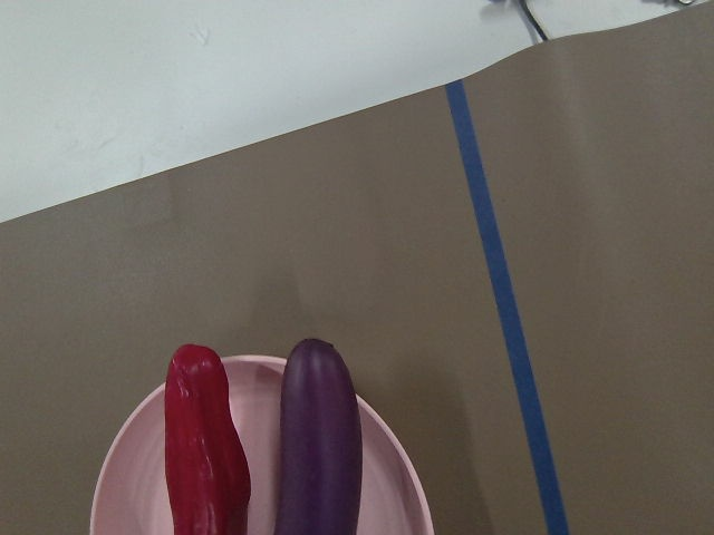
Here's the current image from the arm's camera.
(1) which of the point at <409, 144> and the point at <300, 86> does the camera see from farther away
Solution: The point at <300, 86>.
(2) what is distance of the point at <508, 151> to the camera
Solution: About 28.8cm.
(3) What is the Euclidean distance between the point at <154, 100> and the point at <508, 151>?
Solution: About 34.2cm.
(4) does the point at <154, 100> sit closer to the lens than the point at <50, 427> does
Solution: No.
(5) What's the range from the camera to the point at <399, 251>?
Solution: About 29.9cm.
